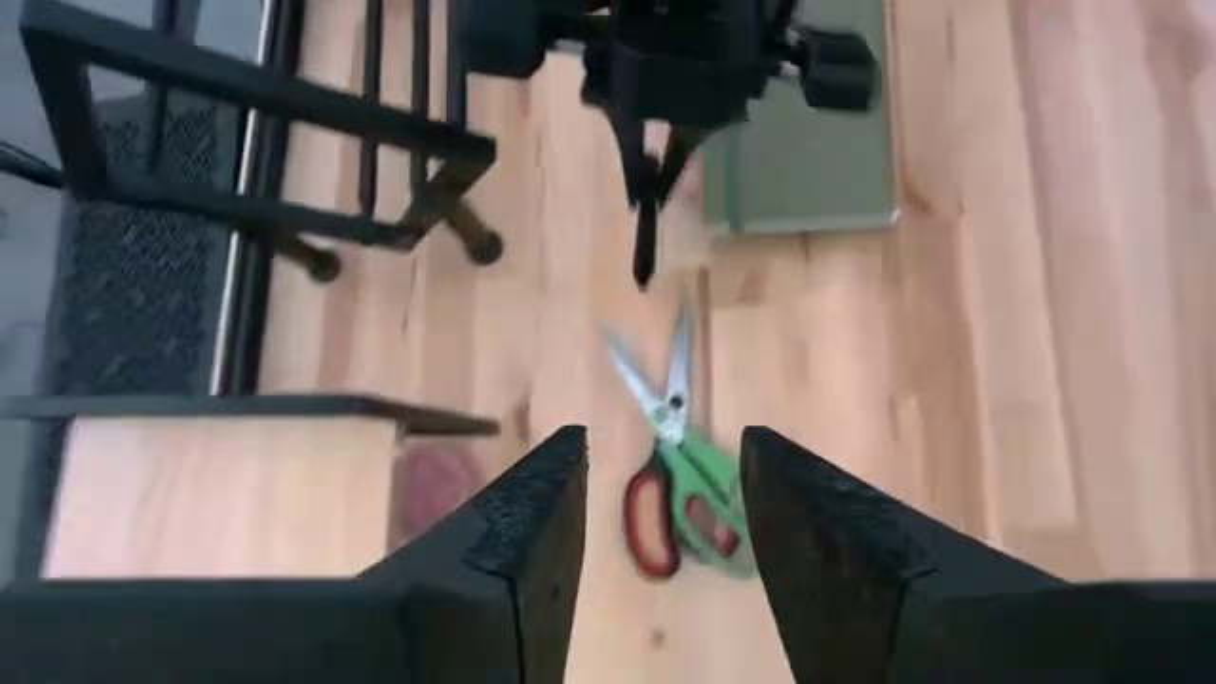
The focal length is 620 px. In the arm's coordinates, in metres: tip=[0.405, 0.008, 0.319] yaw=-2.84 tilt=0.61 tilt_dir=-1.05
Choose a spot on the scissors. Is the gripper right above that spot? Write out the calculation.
Scissors: pixel (669, 474)
Spot straight below the gripper: (701, 489)
Gap right in the picture ≈ -0.021 m
Gap up in the picture ≈ 0.010 m
Picture right, in the arm's axes = (cos(yaw), sin(yaw)) = (cos(-2.84), sin(-2.84)) = (-0.955, -0.297)
Picture up, in the arm's axes = (-sin(yaw), cos(yaw)) = (0.297, -0.955)
Move = gap right · picture right + gap up · picture up = -0.021 · (-0.955, -0.297) + 0.010 · (0.297, -0.955) = (0.023, -0.003) m
Goal = tip + move = (0.405, 0.008) + (0.023, -0.003) = (0.428, 0.005) m
Length of the move = √(0.023² + (-0.003)²) = 0.023 m
Lined up (within 0.02 m)? 0.023 ≥ 0.02, so no
